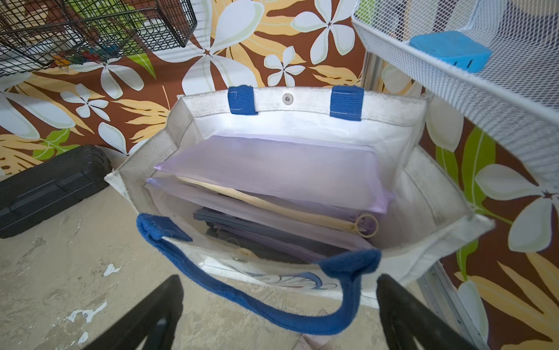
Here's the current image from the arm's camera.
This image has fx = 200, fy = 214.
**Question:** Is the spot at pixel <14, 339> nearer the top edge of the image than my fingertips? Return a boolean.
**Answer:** False

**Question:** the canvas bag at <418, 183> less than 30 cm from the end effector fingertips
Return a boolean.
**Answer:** True

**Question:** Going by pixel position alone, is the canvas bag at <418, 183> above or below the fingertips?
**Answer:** Above

